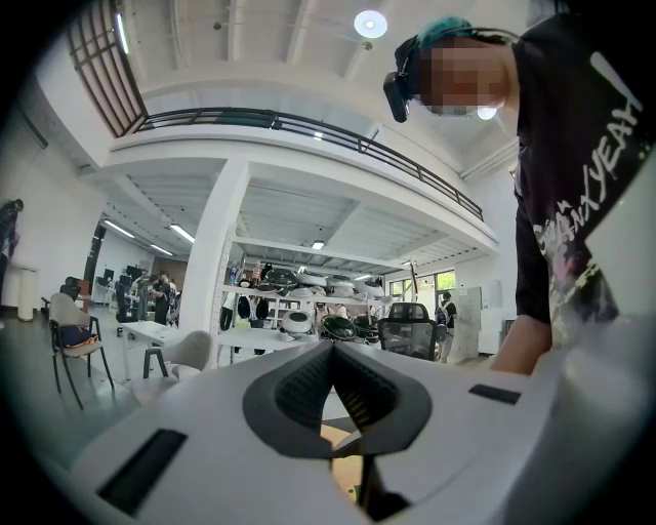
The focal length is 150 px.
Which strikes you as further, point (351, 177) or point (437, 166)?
point (437, 166)

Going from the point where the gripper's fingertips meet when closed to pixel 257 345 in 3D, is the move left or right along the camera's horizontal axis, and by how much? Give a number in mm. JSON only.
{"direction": "left", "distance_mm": 592}

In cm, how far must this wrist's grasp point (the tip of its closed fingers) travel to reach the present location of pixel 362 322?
167.8

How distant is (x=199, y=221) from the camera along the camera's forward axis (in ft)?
9.118

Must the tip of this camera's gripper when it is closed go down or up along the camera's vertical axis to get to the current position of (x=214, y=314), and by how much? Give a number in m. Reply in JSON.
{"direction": "down", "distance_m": 0.334}

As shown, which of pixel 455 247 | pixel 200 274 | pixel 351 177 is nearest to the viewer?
pixel 200 274

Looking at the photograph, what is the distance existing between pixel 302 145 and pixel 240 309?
191.9cm

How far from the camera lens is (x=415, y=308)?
1250 millimetres

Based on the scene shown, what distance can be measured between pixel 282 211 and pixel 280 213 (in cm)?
7.9

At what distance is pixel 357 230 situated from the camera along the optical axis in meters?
3.038

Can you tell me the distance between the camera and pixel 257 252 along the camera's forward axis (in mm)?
1582

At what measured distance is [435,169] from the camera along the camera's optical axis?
3045 mm

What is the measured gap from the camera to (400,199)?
1774 mm

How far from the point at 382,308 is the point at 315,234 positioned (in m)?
2.268

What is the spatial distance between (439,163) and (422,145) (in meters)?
0.679

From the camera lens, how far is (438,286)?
4.706 metres

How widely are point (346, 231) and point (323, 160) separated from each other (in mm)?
1701

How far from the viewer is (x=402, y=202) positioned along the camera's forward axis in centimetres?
178.0

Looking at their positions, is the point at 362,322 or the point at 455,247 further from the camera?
the point at 455,247

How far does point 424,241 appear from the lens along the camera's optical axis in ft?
10.176

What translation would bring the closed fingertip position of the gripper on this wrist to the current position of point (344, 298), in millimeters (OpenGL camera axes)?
(126, -262, -1318)

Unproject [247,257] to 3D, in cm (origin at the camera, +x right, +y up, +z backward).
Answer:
(-99.4, 8.9, -172.6)

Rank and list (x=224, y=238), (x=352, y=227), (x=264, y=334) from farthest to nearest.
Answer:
(x=352, y=227), (x=264, y=334), (x=224, y=238)

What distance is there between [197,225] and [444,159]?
6526 millimetres

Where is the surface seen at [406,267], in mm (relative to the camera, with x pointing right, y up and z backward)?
(904, -21, -1745)

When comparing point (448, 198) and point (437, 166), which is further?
point (437, 166)

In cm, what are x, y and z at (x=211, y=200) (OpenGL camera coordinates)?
(-102.5, 56.1, -109.0)
